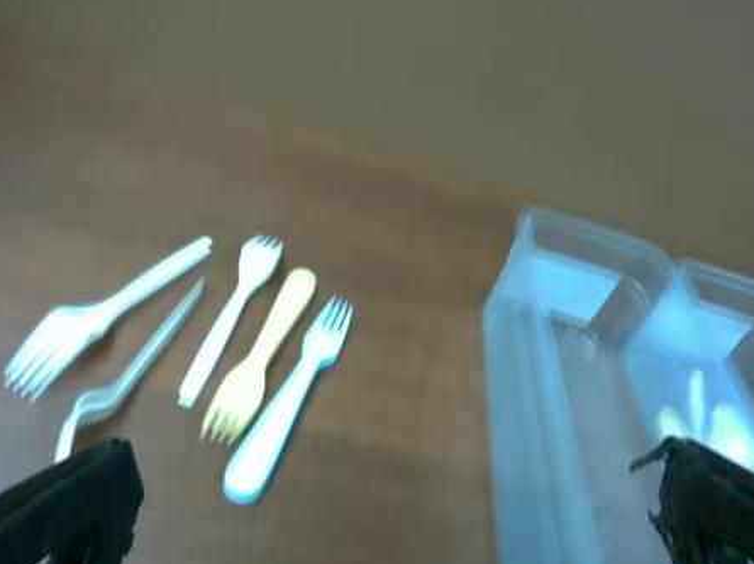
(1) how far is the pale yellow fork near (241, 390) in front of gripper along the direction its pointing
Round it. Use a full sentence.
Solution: The pale yellow fork near (241, 390) lies ahead of the gripper tips, along the gripper axis, by 20 cm.
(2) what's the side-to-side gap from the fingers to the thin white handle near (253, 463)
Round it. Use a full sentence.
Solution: Lining my fingers up with the thin white handle near (253, 463) takes a sideways move of 8 cm to the left.
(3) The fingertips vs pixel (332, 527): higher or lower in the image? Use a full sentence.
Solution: The fingertips are higher in the image.
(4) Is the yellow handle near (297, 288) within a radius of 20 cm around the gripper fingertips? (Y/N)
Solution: N
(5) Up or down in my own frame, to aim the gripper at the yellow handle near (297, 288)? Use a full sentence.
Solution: In the gripper's frame, the vertical direction toward the yellow handle near (297, 288) is down.
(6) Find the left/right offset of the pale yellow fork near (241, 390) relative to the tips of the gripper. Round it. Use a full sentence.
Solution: Lining my fingers up with the pale yellow fork near (241, 390) takes a sideways move of 10 cm to the left.
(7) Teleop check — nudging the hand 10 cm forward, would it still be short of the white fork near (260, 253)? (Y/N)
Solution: Y
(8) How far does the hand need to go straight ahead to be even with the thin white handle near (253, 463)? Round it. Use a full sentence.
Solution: Moving straight along its axis, the tool tip reaches the level of the thin white handle near (253, 463) after 16 cm.
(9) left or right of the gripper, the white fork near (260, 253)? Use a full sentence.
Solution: To center on the white fork near (260, 253), the arm must translate left.
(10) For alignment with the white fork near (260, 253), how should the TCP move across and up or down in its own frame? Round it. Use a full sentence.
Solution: The sideways and vertical offset from the gripper's axis to the white fork near (260, 253) is 11 cm to the left and 11 cm down.
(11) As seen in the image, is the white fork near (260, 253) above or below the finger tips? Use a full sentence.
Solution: The white fork near (260, 253) appears above the finger tips in the image.
